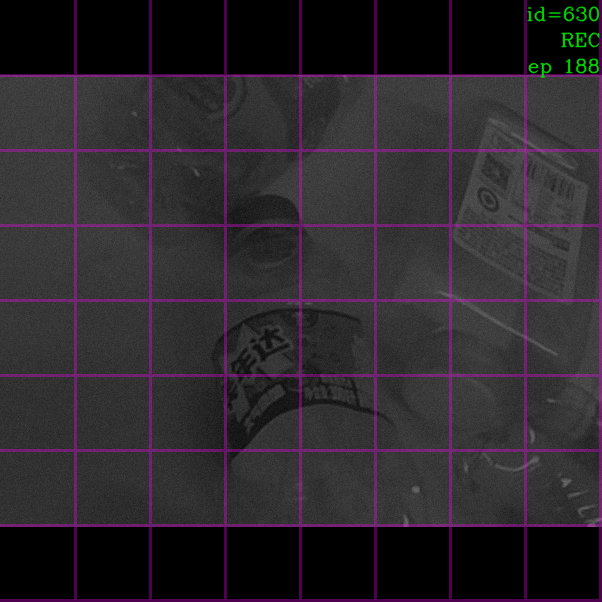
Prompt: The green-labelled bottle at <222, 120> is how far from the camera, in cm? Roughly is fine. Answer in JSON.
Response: {"estimate_cm": 27}

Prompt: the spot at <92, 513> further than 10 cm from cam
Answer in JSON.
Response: {"estimate": true}

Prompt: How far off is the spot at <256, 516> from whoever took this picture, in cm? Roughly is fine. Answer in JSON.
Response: {"estimate_cm": 22}

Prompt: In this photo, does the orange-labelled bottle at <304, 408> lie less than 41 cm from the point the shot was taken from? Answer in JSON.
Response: {"estimate": true}

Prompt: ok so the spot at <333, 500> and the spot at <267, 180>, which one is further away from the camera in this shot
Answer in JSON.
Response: {"estimate": "spot at <267, 180>"}

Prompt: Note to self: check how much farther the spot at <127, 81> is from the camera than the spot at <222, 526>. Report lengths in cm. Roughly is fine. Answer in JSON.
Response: {"estimate_cm": 10}

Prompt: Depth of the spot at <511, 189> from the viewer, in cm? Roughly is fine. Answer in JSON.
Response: {"estimate_cm": 33}

